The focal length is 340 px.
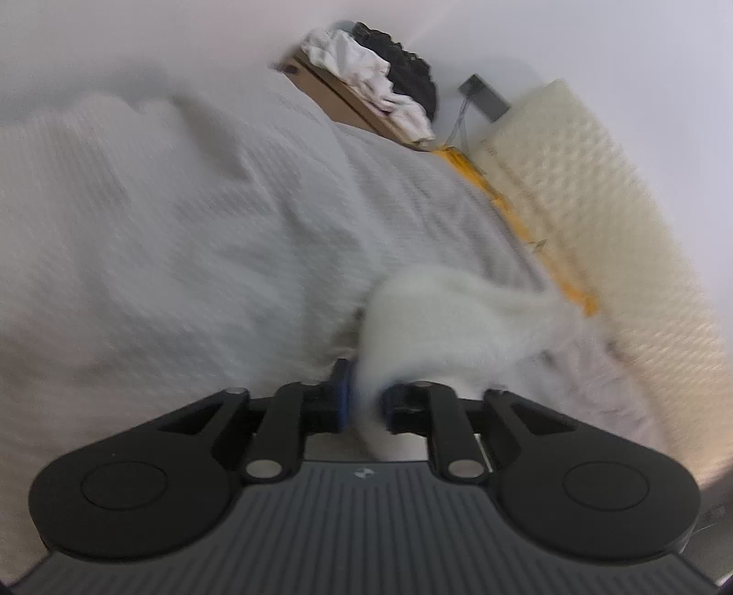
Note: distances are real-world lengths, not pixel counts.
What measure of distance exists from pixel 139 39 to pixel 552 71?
1189mm

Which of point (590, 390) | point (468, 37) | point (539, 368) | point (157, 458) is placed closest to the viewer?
point (157, 458)

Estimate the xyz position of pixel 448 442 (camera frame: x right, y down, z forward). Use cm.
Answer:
(1.8, 3.5, 6.9)

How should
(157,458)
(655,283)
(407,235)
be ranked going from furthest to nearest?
(655,283) → (407,235) → (157,458)

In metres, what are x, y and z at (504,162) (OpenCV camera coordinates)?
(0.410, -0.373, 0.918)

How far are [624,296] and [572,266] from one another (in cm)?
21.1

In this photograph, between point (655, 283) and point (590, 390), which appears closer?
point (590, 390)

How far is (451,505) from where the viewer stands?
4.9 centimetres

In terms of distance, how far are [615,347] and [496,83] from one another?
95.4 centimetres

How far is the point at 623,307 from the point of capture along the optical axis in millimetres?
850

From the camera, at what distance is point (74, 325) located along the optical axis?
10.6 centimetres

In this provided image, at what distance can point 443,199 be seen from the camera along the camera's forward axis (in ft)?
1.800

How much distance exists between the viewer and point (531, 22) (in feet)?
2.716

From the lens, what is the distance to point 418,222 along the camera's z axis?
44.2 centimetres

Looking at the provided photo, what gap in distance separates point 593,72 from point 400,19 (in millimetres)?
679

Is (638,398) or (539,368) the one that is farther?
(638,398)

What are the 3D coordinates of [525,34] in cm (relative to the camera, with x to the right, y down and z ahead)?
(55.2, -88.2, 85.4)

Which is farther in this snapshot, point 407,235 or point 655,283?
point 655,283

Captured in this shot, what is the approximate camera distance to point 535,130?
864mm

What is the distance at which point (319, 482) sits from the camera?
2.20 inches

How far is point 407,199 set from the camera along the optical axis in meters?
0.472

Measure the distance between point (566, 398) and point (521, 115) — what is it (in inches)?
32.00

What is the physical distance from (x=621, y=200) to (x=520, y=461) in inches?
42.59
